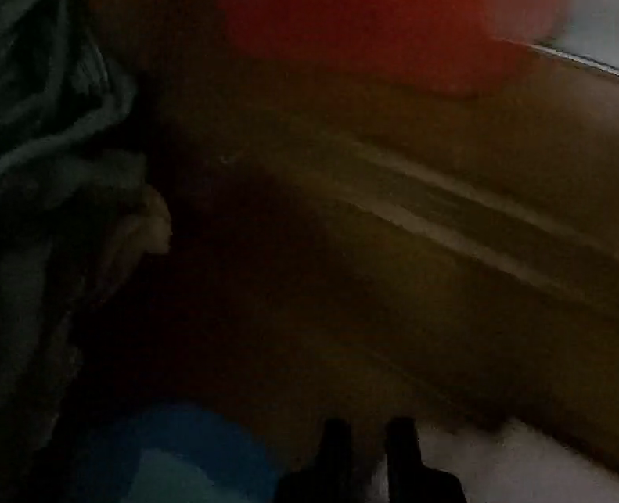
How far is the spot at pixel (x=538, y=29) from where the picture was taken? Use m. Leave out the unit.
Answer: 0.161
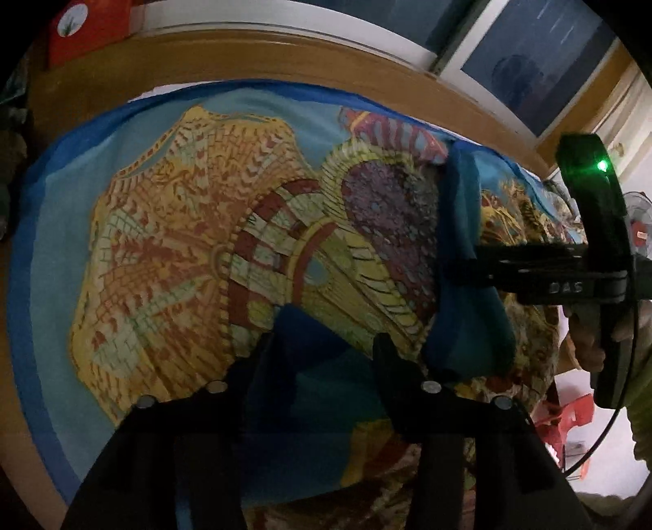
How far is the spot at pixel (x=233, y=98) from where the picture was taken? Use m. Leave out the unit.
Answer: 0.182
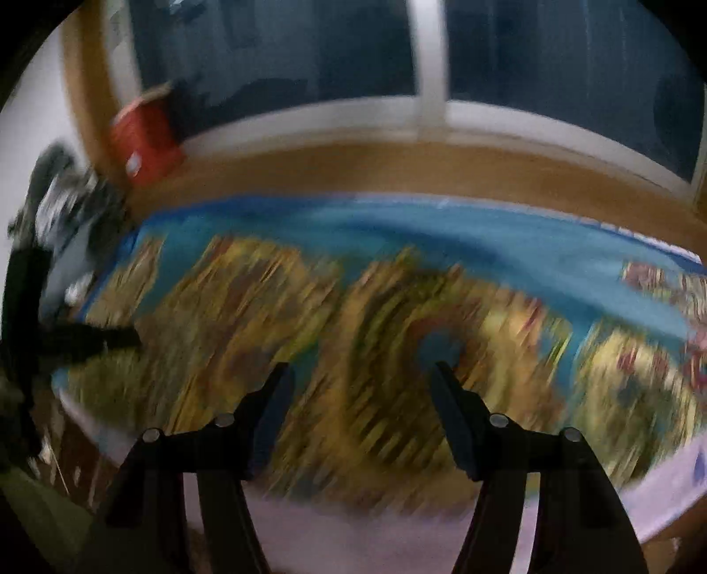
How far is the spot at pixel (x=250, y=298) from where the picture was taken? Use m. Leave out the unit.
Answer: 0.254
